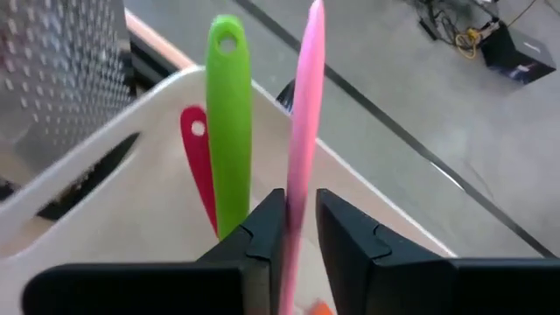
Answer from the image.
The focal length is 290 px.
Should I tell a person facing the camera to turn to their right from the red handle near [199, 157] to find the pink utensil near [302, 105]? no
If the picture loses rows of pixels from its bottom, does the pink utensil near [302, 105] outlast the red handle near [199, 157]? yes
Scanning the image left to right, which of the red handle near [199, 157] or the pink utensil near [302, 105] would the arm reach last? the pink utensil
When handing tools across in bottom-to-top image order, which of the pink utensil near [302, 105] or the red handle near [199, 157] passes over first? the red handle
